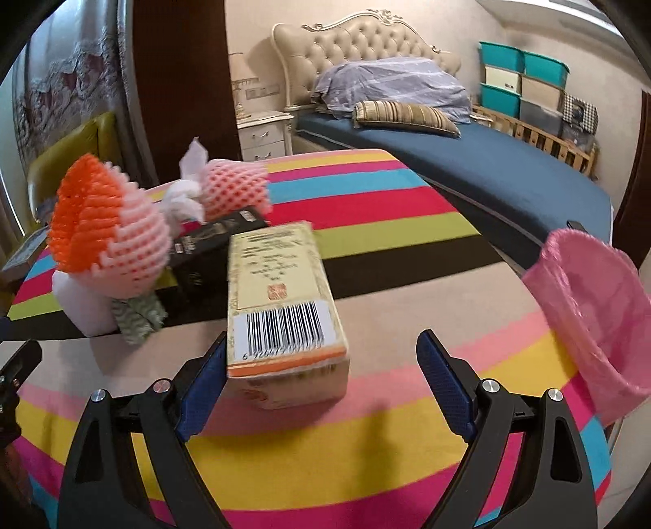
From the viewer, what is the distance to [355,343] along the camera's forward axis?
152 millimetres

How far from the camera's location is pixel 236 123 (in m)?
0.613

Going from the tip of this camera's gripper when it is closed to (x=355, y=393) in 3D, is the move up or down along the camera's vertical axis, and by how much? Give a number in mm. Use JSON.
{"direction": "down", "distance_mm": 33}

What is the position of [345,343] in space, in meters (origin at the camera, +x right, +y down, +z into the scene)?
(0.007, 0.029, 0.095)

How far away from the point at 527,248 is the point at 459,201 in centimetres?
28.6

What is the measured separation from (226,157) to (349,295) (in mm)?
680

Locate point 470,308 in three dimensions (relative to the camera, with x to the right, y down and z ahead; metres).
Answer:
(0.107, 0.030, 0.165)

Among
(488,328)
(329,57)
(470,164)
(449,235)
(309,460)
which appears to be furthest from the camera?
(329,57)

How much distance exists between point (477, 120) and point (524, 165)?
78.15 inches

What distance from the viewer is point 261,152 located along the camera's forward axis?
146.3cm

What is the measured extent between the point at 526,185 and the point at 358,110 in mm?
905

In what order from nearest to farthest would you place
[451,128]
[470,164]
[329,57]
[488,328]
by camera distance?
[488,328]
[470,164]
[451,128]
[329,57]

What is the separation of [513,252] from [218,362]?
805mm

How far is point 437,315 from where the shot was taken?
0.163 metres

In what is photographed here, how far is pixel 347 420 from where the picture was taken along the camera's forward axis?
0.382 ft

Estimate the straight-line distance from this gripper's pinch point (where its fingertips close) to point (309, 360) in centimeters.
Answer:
3.8

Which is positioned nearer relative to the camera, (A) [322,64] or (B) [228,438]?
(B) [228,438]

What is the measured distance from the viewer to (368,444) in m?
0.105

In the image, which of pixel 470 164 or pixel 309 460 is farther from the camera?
pixel 470 164

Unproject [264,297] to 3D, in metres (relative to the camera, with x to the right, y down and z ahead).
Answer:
(-0.029, 0.013, 0.113)

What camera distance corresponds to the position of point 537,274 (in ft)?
0.585

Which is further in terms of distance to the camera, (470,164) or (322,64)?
(322,64)

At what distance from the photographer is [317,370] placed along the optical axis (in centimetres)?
9.5

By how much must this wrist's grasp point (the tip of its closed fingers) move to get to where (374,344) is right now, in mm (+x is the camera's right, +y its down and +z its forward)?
(28, 11, 22)

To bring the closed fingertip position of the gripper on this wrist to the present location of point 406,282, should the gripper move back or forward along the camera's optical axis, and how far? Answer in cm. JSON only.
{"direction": "forward", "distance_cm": 5.9}

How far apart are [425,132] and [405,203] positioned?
3.644 ft

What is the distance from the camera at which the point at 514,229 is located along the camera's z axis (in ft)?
1.929
